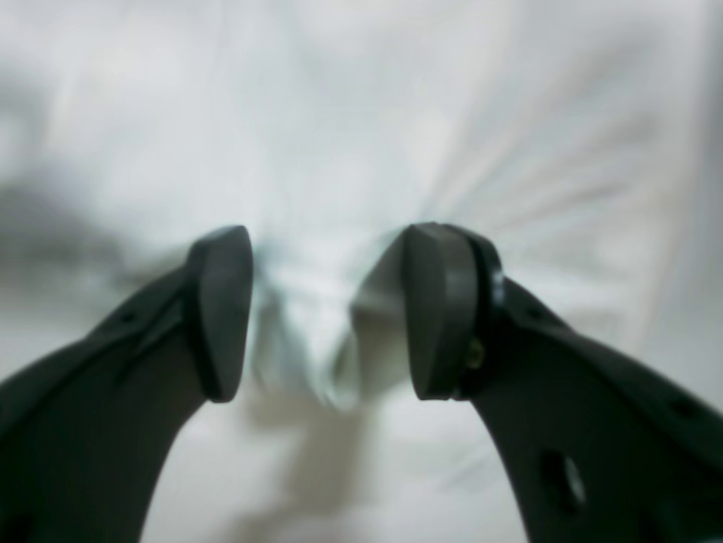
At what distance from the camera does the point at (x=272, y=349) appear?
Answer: around 14.1 centimetres
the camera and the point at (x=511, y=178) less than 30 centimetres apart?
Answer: yep
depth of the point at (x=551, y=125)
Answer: around 14.2 centimetres
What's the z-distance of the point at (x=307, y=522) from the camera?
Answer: around 16.3 centimetres
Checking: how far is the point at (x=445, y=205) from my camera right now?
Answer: around 14.2 centimetres
